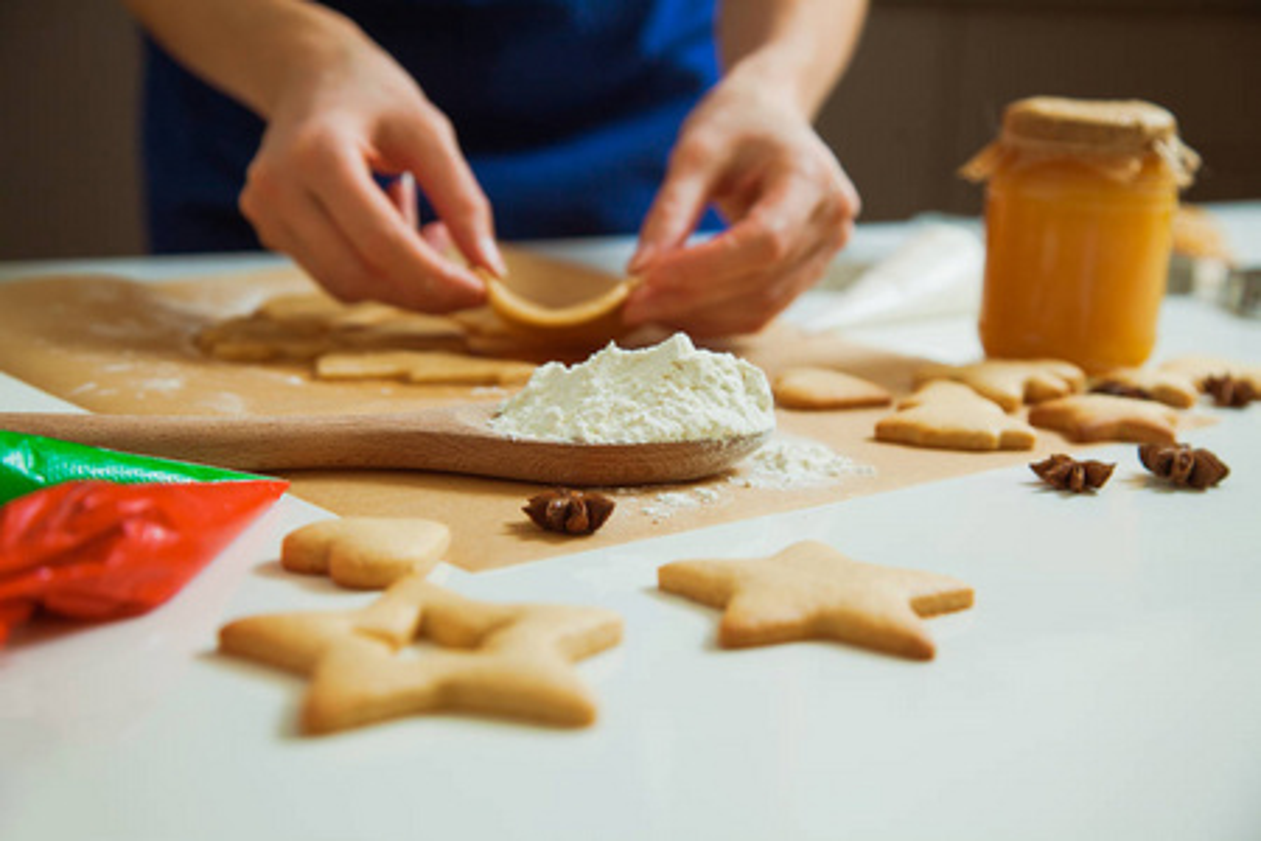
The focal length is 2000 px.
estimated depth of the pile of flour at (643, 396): 60.8cm
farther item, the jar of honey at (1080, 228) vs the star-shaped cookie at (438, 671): The jar of honey
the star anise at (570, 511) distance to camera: 57.0cm
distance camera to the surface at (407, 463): 61.8cm
